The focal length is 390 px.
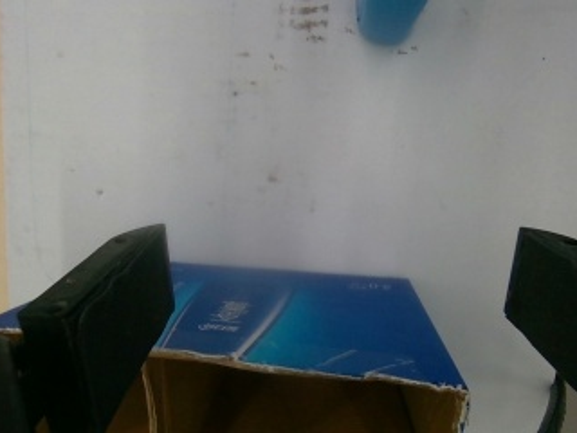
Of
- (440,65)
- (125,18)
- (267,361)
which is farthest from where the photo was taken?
(125,18)

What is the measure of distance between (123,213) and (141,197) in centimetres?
2.3

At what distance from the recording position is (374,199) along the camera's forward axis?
32.1 centimetres

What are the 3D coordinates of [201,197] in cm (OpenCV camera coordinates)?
(-7.5, -1.6, 33.8)

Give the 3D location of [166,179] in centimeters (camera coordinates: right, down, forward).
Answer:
(-10.4, -3.2, 34.0)

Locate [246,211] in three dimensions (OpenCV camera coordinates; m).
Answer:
(-0.036, -0.004, 0.335)

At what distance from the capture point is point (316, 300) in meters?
0.267

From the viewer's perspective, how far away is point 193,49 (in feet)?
1.058

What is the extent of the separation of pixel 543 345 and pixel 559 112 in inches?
11.40

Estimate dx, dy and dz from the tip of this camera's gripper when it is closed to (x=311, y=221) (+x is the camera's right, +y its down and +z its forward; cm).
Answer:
(0.6, -0.4, 21.6)

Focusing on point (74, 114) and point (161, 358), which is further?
point (74, 114)

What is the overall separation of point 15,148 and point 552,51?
454 millimetres

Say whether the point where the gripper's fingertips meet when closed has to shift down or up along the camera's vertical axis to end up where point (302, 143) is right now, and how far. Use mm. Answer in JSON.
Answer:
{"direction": "up", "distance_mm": 68}

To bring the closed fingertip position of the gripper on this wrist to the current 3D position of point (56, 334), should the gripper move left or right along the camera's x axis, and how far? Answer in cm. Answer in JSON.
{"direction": "left", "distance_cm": 4.8}

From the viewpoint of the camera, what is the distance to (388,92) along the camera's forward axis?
0.309 m

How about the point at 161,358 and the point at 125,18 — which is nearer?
the point at 161,358

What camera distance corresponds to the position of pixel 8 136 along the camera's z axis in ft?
1.157

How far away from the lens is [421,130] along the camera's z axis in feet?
1.017

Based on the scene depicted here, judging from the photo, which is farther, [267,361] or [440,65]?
[440,65]

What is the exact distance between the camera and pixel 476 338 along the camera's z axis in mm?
327

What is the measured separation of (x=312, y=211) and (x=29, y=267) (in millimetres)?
268

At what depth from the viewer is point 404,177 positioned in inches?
12.44

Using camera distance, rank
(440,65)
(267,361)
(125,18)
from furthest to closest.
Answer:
(125,18) → (440,65) → (267,361)

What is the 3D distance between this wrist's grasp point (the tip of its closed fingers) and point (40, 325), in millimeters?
74

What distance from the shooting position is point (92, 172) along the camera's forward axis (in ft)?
1.140

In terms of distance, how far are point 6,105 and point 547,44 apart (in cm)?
45.1
